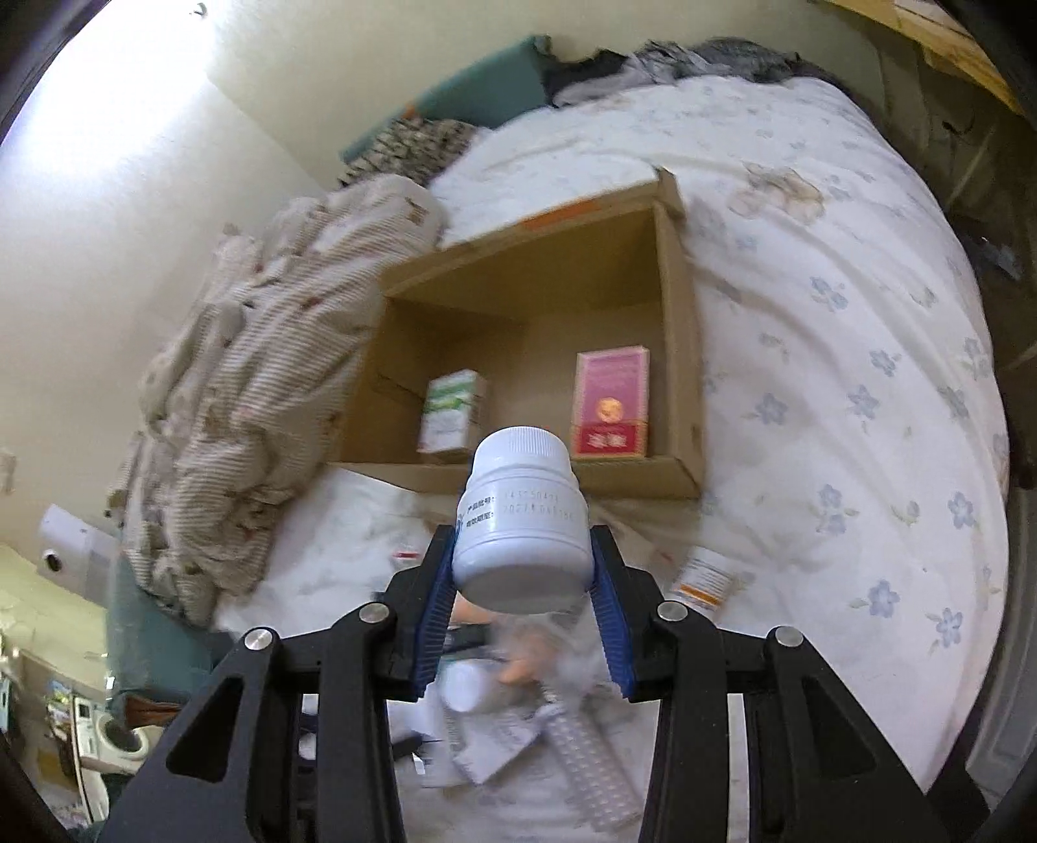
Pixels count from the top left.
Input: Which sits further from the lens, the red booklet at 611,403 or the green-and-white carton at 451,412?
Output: The green-and-white carton.
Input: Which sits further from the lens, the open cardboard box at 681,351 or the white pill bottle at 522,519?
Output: The open cardboard box.
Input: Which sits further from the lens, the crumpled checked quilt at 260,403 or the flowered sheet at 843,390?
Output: The crumpled checked quilt.
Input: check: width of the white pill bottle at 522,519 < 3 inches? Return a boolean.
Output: True
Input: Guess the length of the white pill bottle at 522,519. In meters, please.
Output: 0.059 meters.
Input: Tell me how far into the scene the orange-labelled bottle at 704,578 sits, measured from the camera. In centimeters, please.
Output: 20.1 centimeters.
